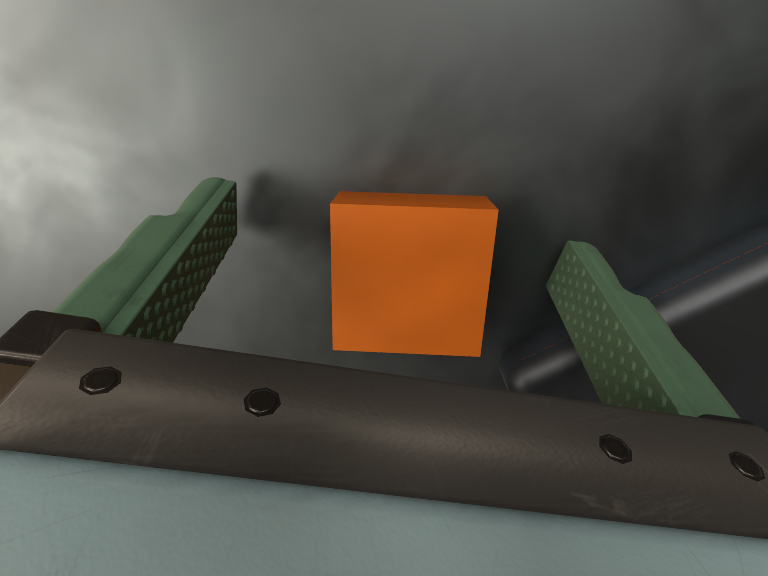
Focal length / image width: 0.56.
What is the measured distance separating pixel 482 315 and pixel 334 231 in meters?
0.055

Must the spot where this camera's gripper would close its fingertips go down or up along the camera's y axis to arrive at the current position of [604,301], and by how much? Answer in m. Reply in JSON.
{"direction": "down", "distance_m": 0.021}

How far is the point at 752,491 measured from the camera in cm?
6.2

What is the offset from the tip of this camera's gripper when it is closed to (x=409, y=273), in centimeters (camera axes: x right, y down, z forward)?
(0.2, 1.3, -1.2)

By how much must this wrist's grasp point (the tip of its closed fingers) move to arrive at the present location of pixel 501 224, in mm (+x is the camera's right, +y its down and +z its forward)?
(35, -5, 3)

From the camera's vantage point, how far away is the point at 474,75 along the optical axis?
0.452 feet

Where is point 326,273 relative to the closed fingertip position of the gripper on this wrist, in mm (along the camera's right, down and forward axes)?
(-27, 12, 13)

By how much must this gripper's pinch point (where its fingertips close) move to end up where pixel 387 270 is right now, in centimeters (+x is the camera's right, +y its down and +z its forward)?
(-0.5, 1.2, -1.2)

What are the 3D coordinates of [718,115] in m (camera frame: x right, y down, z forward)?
(0.105, -0.054, 0.139)

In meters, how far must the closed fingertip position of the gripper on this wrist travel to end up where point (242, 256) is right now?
0.060

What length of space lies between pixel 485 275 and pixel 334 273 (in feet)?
0.156

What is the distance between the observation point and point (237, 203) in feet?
0.512

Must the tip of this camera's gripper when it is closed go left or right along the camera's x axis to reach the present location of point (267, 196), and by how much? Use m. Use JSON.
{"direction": "left", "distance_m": 0.047}

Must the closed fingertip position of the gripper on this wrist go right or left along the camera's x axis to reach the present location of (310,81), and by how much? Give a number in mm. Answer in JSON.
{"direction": "left", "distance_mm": 29}

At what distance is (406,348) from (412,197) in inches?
1.98

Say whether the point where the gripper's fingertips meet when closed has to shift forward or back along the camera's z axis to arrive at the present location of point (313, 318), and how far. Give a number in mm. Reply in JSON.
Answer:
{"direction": "forward", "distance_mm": 20}

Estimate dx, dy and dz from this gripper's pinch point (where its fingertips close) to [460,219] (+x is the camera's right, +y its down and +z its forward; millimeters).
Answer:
(17, -3, -19)

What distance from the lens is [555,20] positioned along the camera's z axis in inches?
5.17

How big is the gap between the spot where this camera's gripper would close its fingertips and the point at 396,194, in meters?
0.014

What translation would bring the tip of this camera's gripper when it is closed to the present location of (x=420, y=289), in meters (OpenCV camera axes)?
(0.006, 0.018, -0.010)
